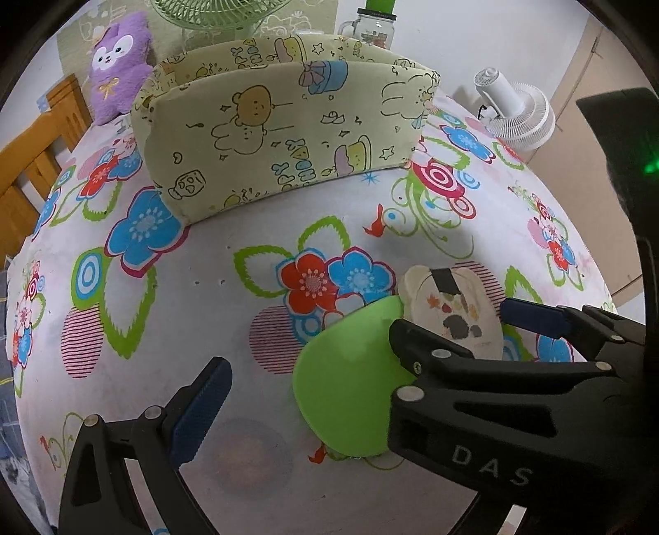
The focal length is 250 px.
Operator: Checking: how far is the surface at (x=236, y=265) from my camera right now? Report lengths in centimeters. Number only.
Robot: 14.7
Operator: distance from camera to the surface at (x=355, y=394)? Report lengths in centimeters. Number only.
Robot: 11.6
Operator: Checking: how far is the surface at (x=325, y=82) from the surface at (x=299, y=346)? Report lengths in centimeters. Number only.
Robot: 14.4
